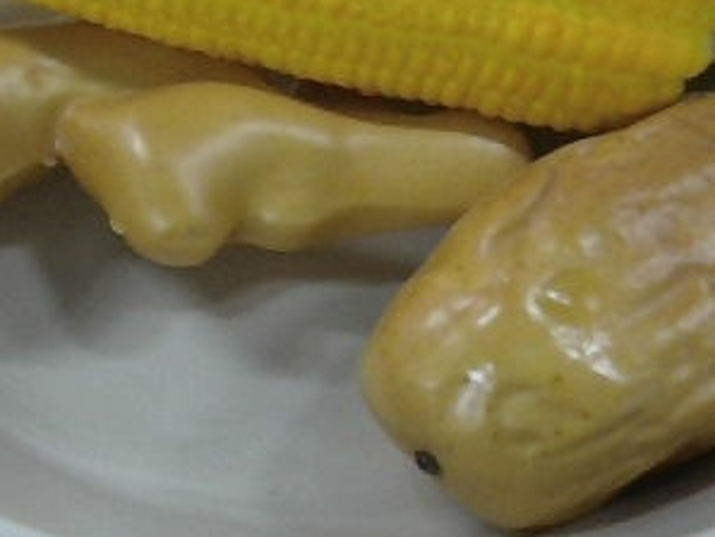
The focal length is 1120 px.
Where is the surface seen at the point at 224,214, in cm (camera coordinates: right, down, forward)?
(-2.3, -0.9, 19.5)

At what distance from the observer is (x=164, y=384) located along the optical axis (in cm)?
20.9

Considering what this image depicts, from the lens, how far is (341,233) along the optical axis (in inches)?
8.06

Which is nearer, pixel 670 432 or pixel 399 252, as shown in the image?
pixel 670 432

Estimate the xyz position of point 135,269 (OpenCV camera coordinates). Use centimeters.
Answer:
(-4.3, 0.0, 21.5)

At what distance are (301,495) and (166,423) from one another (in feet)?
0.09

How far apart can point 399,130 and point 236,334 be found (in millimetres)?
49

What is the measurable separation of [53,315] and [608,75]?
4.32 inches

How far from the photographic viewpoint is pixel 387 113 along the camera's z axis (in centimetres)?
20.5

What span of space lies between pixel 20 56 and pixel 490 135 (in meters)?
0.09

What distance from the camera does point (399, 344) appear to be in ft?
0.60

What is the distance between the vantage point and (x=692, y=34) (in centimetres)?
20.0

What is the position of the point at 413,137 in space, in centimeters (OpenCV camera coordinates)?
(1.0, -2.3, 20.2)

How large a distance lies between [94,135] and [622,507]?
111 mm

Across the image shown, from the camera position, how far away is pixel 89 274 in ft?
0.70

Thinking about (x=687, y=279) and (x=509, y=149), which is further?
(x=509, y=149)

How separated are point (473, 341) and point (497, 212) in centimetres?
2.3

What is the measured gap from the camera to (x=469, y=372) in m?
0.18

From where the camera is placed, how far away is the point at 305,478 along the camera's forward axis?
205 millimetres

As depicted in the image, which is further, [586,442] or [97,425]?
[97,425]

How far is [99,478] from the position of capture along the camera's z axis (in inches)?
7.93
